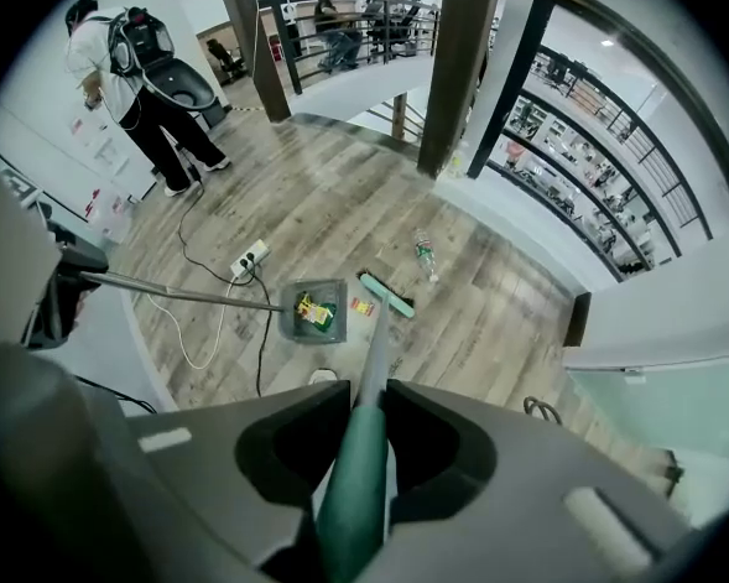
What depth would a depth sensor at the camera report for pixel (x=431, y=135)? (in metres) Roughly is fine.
Approximately 0.72 metres.
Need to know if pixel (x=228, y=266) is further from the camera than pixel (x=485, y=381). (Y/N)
Y.
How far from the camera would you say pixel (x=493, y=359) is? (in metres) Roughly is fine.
Approximately 0.67 metres.
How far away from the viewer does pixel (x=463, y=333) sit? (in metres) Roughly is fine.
Approximately 0.71 metres.
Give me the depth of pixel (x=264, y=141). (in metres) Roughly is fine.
Approximately 1.19 metres.
